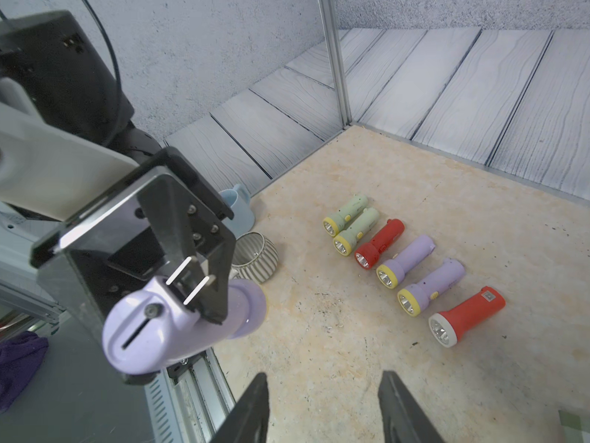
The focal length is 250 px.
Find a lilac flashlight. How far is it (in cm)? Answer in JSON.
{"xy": [391, 271], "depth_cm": 43.8}
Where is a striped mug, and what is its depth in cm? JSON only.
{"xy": [258, 243], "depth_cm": 54.9}
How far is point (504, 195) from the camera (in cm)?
52.5
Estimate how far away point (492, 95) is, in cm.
53.4
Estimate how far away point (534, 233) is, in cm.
45.9
